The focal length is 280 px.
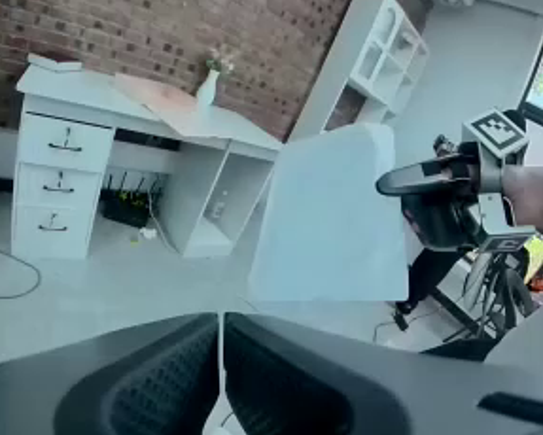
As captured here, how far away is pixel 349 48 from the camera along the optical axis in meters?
1.975

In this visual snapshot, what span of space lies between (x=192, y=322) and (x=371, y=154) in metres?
0.343

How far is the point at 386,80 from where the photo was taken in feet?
7.734

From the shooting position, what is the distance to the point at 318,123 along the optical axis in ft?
7.214

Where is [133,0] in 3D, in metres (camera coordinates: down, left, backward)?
(-1.107, 0.684, -1.100)

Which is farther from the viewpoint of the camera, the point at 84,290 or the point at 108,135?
the point at 84,290

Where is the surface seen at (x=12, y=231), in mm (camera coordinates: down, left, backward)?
(95, 1070, -916)

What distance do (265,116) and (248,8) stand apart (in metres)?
0.839

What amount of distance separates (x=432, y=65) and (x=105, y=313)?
3.734m

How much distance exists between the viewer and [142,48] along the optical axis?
1291 mm

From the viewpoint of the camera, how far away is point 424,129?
2932mm

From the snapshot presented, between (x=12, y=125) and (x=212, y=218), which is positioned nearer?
(x=12, y=125)

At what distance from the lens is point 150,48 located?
1.316 m

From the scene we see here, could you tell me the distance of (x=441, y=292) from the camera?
9.651 feet

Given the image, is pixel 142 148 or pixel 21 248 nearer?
pixel 21 248

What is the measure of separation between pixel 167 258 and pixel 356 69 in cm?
189.4

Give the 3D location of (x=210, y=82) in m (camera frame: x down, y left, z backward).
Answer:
(-0.826, 0.357, -1.590)

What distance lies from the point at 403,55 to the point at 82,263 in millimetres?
2982

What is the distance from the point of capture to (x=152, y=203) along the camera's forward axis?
6.118 ft

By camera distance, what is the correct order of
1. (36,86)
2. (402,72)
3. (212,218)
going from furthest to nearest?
1. (402,72)
2. (212,218)
3. (36,86)

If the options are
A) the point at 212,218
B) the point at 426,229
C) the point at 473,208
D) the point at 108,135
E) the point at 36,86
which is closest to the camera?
the point at 473,208

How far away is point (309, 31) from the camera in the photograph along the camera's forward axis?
1.925 meters

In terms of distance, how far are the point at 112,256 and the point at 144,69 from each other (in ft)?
3.483
